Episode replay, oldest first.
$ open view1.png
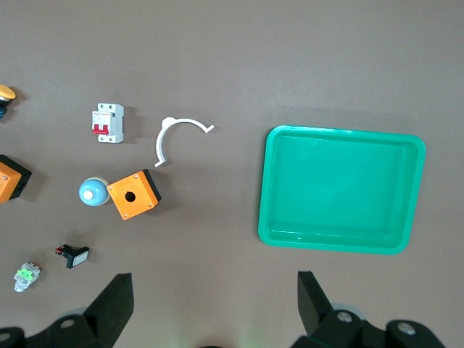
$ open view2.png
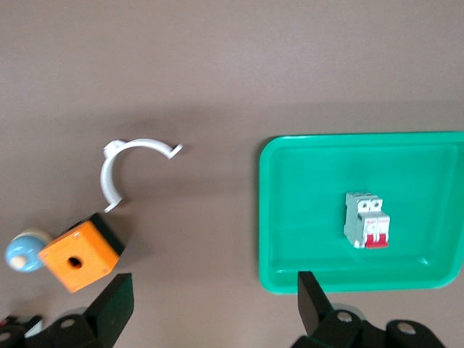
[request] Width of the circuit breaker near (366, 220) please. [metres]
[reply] Approximately 0.067 m.
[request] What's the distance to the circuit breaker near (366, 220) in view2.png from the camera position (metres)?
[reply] About 0.386 m.
